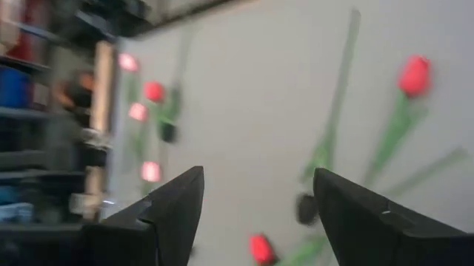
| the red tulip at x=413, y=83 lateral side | right |
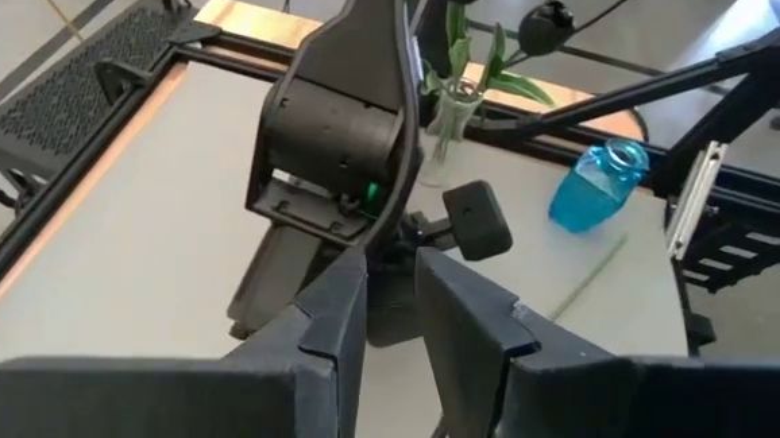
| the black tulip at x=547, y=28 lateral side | right |
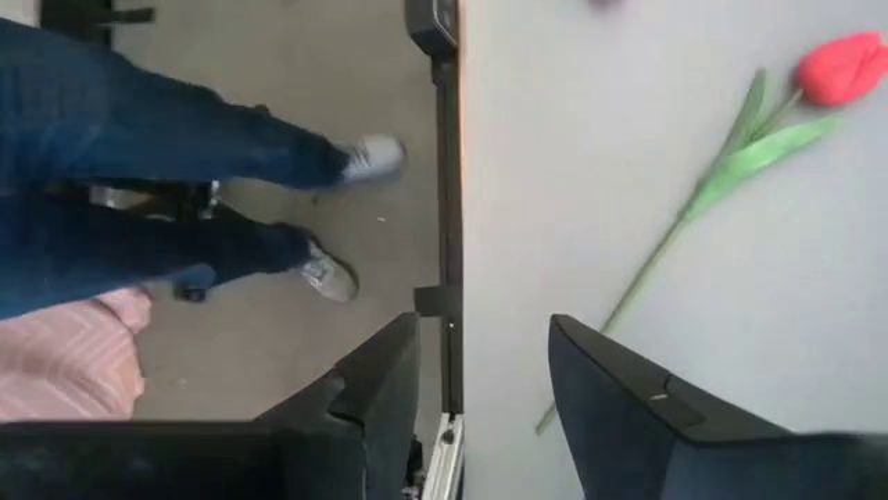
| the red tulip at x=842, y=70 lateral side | right |
